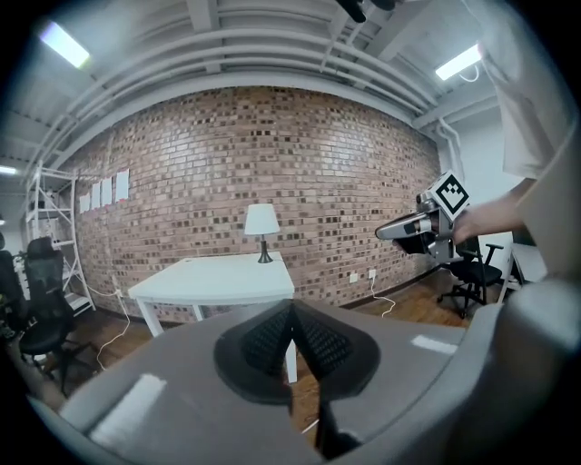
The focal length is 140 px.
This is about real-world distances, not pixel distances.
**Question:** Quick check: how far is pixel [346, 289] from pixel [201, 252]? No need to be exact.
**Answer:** Somewhere around 55 inches.

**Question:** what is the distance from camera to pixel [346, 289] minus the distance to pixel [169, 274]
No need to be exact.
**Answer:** About 26 inches further away.

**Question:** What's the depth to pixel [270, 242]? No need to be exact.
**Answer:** Roughly 44 inches from the viewpoint.

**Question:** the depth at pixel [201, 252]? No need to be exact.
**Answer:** The depth is 39 inches.

